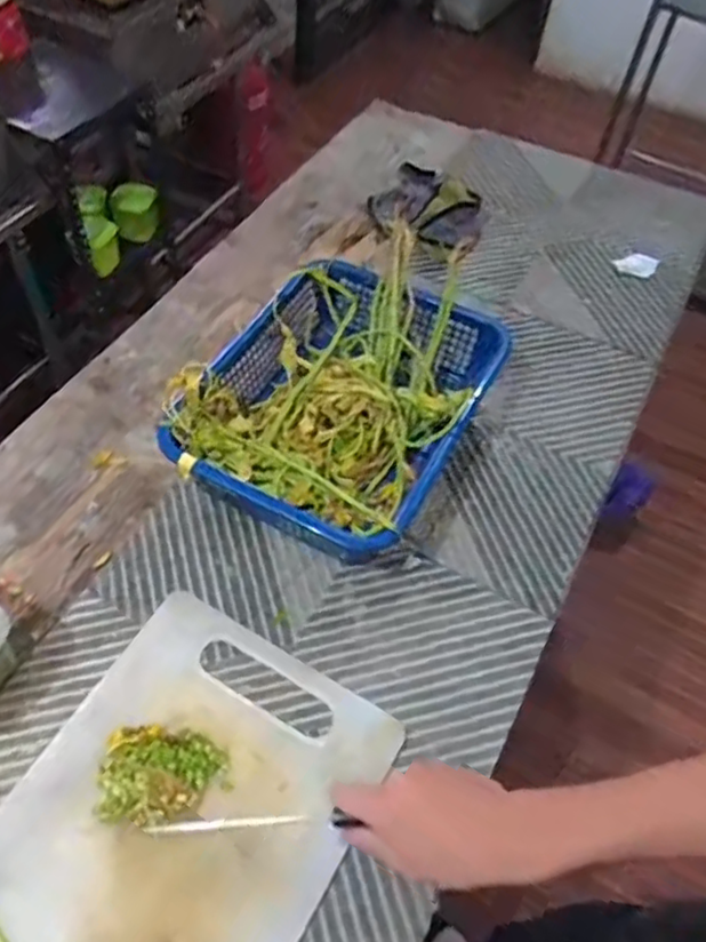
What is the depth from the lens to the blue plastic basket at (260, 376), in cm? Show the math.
Edges: (421, 288), (282, 530)
Actual span across the view ≈ 29.4 cm
Span in the image = sqrt((421 - 282)^2 + (530 - 288)^2) = 279 px
Focal length ≈ 730 px
Depth = focal length * actual span / span in the image = 730 * 29.4 / 279 = 76.9 cm
